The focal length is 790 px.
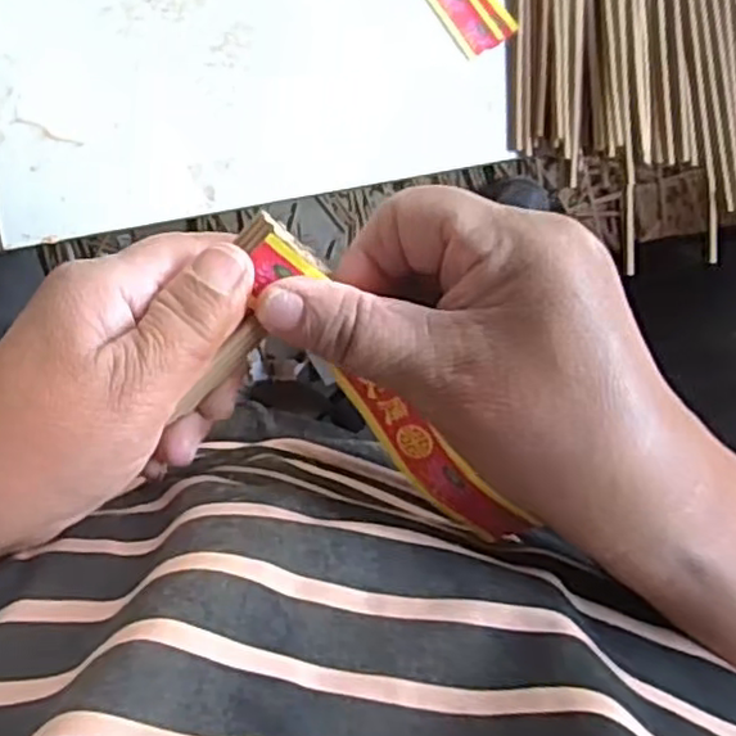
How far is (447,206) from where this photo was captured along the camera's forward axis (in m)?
0.214

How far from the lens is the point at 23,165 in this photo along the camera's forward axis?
337mm

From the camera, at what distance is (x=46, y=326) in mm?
189

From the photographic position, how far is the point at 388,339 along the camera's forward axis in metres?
0.213

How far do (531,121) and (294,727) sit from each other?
31.7cm

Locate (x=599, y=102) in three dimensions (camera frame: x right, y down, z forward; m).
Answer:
(0.104, -0.131, 0.412)

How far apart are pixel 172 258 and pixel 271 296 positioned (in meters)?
0.030

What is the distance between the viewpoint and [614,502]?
0.210 metres

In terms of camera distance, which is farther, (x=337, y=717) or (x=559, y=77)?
(x=559, y=77)

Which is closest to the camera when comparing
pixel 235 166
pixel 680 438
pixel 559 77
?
pixel 680 438

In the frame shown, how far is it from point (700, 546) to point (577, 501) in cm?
3.1

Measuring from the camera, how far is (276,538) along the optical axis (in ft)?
0.683

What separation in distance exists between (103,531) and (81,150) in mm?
208

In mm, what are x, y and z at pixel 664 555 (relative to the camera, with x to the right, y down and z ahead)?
(65, 43, 218)

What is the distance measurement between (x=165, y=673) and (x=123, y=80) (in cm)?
28.4

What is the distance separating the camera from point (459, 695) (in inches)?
7.95

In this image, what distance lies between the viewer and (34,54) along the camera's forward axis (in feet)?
1.105

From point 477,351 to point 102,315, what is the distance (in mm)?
95

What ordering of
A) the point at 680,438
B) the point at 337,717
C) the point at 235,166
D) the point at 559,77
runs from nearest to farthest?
1. the point at 337,717
2. the point at 680,438
3. the point at 235,166
4. the point at 559,77

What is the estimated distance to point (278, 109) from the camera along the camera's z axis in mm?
370

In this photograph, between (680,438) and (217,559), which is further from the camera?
(680,438)

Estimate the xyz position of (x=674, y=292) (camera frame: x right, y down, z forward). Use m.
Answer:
(0.147, -0.042, 0.456)
